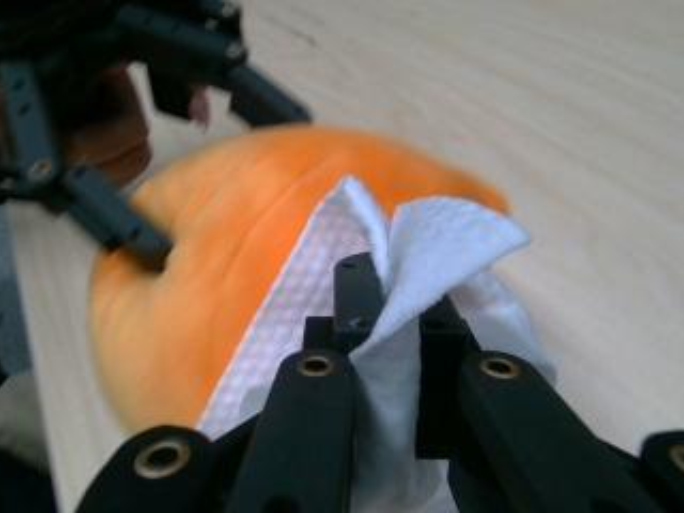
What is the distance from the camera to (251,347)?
9.5cm

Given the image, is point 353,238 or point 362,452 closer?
point 362,452

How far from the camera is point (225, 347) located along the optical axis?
98 millimetres

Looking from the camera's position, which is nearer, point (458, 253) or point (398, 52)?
point (458, 253)

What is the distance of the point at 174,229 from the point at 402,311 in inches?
3.40

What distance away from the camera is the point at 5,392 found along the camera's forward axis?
31.1 cm

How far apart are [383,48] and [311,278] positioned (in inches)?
11.89

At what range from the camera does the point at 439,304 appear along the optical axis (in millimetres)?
85

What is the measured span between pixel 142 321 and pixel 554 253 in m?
0.173

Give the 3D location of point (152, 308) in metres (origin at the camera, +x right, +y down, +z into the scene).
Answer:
(-0.054, 0.015, 0.132)

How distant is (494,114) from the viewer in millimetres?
280

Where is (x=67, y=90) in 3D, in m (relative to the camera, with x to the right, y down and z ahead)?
(-0.102, -0.062, 0.170)

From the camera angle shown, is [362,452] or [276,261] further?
[276,261]

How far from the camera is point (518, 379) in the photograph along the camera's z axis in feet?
0.214

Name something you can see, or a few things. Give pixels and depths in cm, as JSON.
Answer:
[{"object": "wipe", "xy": [394, 278], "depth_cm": 8.6}, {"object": "orange toy", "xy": [221, 246], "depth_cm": 11.8}]

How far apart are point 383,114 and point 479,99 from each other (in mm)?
60

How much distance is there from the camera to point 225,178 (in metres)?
0.133

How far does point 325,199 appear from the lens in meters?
0.113
